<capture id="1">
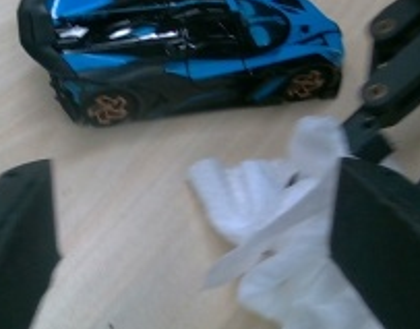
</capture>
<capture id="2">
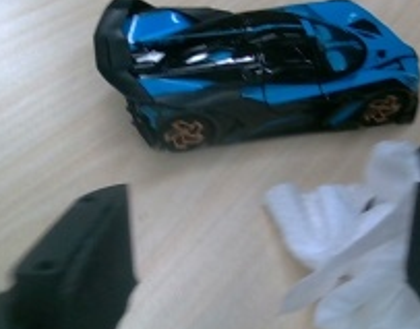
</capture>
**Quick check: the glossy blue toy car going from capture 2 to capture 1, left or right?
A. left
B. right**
A.

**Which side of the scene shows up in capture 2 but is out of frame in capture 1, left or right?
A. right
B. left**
B.

